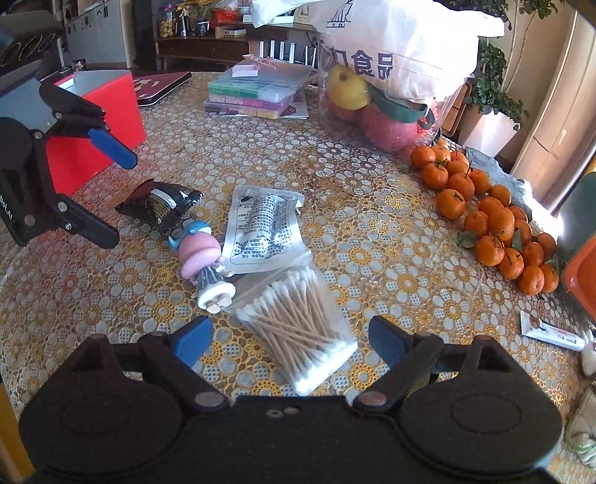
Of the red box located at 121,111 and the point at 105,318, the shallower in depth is the point at 105,318.
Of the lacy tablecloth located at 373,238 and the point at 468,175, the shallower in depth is the lacy tablecloth located at 373,238.
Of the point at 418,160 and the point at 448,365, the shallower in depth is the point at 448,365.
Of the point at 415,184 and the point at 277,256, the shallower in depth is the point at 277,256.
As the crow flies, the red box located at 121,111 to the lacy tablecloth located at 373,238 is 34.0 centimeters.
